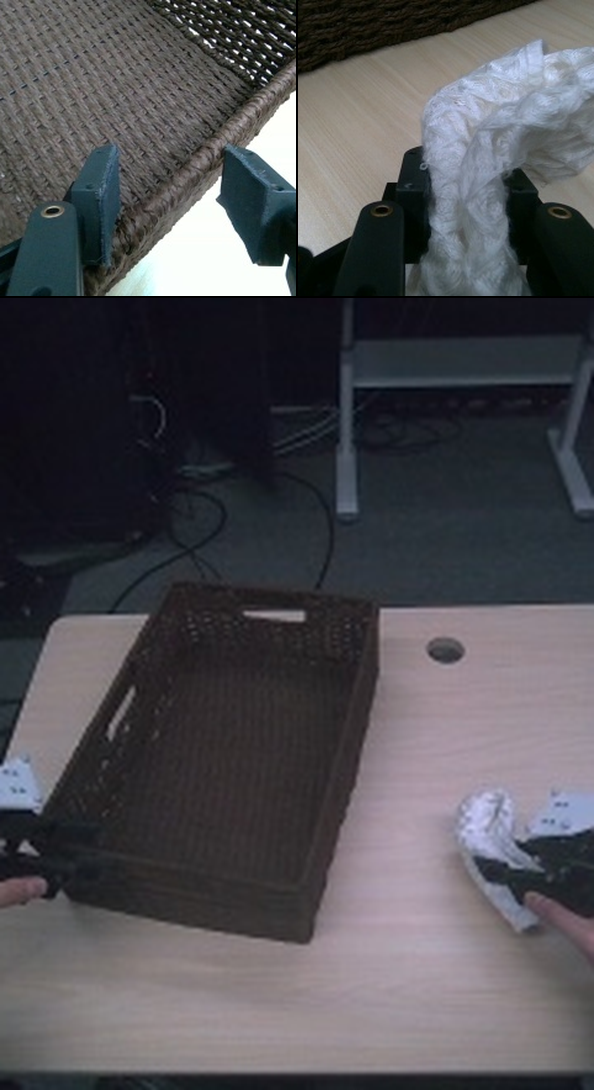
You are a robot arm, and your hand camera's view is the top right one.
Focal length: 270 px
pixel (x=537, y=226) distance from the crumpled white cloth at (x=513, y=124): 0.030 m.
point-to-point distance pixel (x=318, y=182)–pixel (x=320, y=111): 0.057 m.
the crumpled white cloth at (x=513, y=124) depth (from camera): 0.080 m.
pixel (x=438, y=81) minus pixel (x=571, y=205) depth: 0.049 m.
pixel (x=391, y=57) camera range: 0.222 m.
